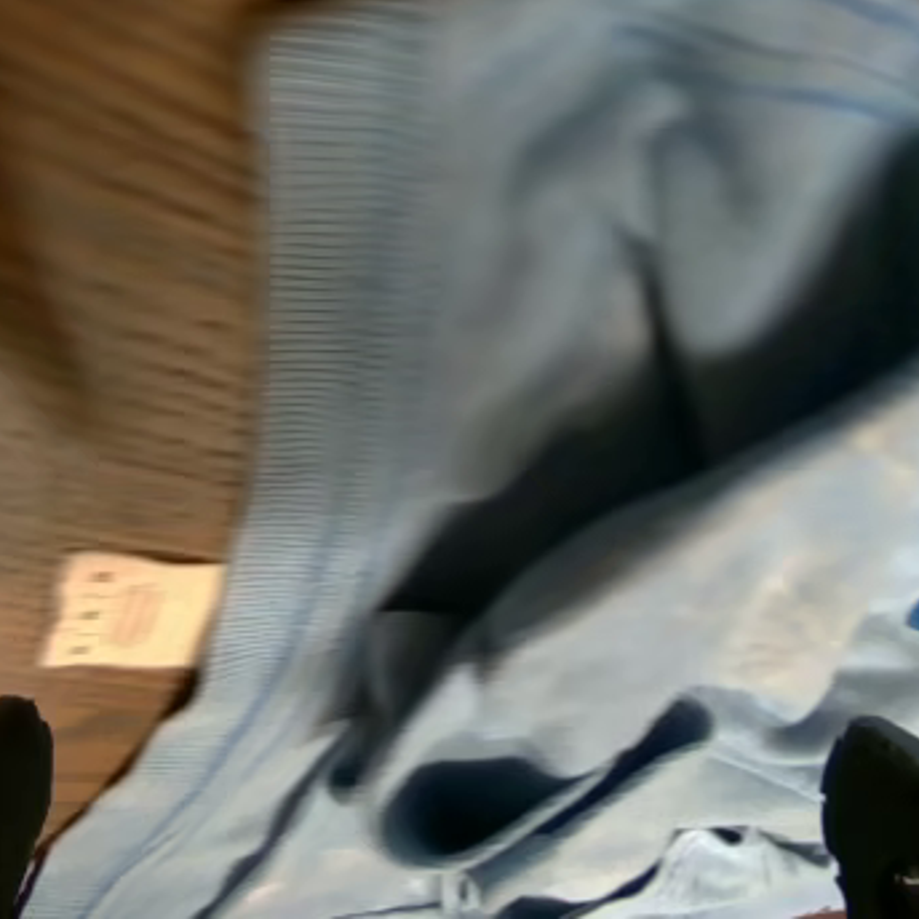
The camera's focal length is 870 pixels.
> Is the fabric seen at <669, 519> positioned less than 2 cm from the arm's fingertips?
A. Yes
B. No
B
